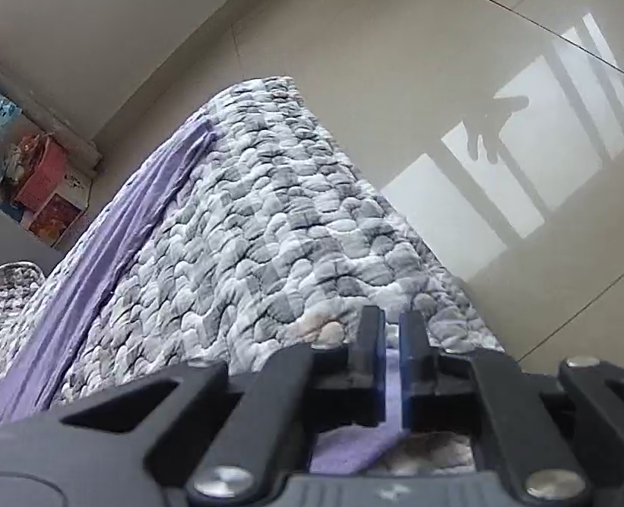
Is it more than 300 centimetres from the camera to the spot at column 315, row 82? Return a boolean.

false

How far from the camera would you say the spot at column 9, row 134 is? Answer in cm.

195.5 centimetres

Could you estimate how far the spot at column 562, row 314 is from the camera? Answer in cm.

58.5 centimetres

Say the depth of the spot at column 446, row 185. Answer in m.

0.828 metres

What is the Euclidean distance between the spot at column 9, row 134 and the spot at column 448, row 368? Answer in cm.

226.6 centimetres

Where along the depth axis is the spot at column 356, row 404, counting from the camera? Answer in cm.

9.6 centimetres

